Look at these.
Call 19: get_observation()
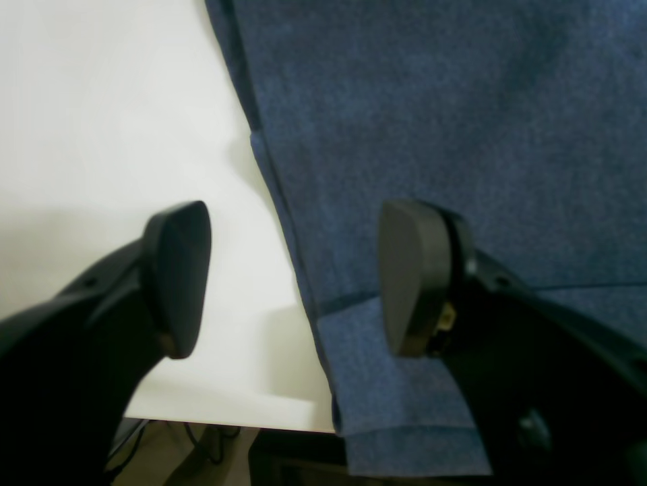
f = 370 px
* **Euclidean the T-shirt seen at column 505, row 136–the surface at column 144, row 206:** 0.214m
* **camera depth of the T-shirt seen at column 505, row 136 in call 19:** 0.174m
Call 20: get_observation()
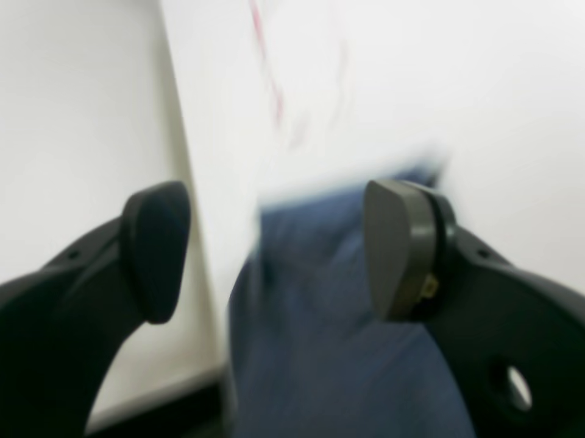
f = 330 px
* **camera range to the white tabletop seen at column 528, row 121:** 0.216m
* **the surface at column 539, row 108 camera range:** 0.213m
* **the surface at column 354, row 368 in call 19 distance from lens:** 0.193m
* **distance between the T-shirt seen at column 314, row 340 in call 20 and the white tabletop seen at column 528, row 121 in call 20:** 0.235m
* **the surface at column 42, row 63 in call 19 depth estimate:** 0.239m
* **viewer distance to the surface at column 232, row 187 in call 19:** 0.217m
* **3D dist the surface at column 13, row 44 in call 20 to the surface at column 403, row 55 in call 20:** 0.661m
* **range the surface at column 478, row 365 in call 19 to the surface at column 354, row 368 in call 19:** 0.120m
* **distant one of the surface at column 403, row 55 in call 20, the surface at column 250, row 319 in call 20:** the surface at column 250, row 319 in call 20
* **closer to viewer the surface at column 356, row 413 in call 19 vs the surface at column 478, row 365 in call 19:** the surface at column 478, row 365 in call 19
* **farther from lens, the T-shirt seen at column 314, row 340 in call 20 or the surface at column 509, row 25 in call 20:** the T-shirt seen at column 314, row 340 in call 20
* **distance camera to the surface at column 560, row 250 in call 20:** 0.202m
